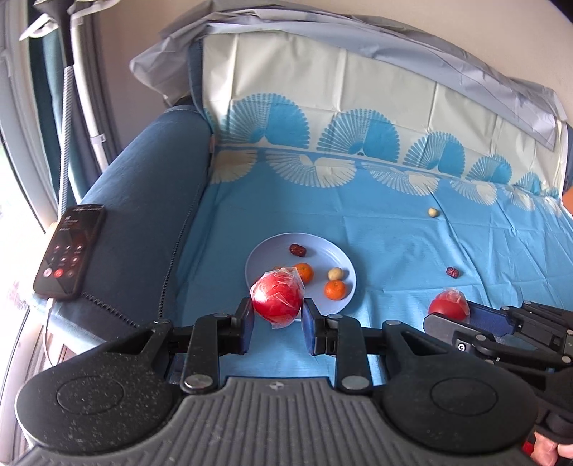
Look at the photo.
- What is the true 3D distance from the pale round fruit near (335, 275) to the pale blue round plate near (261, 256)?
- 136 mm
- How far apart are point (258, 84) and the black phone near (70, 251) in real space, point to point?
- 607 mm
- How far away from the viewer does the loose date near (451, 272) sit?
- 478 mm
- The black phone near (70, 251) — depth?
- 262 mm
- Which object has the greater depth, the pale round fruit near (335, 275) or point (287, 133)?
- point (287, 133)
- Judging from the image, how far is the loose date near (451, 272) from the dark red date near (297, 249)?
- 337 mm
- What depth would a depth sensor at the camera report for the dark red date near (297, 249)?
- 501 mm
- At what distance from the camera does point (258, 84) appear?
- 634 mm
